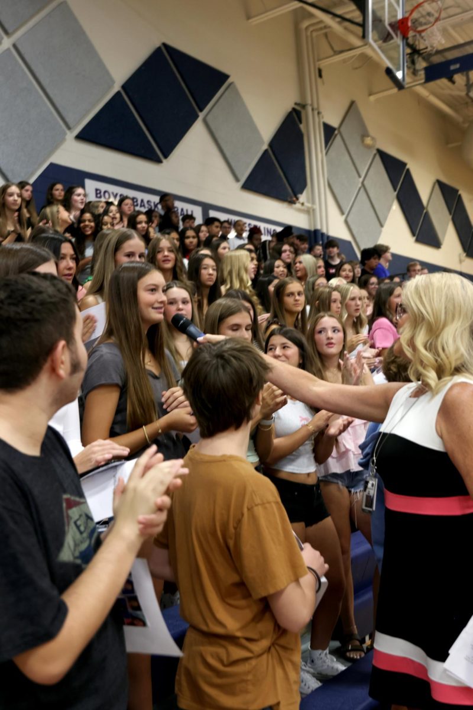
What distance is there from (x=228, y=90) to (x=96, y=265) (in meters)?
6.80

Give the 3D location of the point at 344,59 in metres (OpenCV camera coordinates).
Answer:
(1.97, -5.38, 11.99)

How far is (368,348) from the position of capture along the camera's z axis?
13.1 ft

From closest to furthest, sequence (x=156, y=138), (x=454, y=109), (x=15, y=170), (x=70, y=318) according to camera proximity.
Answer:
(x=70, y=318), (x=15, y=170), (x=156, y=138), (x=454, y=109)

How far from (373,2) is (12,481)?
767cm

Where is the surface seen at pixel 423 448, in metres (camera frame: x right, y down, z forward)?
(0.45, 0.23, 1.60)

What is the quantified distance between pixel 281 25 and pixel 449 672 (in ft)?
35.1

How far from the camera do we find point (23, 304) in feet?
3.44

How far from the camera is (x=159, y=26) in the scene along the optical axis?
26.6 feet

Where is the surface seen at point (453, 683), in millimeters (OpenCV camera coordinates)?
(503, 759, 1524)

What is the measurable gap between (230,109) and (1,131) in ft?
12.7

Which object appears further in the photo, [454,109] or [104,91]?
[454,109]

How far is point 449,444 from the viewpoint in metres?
1.55

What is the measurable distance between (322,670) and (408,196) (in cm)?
1286

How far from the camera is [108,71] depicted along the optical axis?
7.38 m

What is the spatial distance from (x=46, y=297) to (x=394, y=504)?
41.1 inches

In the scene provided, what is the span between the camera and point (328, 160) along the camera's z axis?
11.4 meters

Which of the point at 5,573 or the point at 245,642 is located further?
the point at 245,642

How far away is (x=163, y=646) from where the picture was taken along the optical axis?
3.97ft

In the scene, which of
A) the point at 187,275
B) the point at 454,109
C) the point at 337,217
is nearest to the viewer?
the point at 187,275

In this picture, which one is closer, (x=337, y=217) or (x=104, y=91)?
(x=104, y=91)

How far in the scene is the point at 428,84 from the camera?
13992mm

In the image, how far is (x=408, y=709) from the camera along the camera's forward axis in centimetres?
187
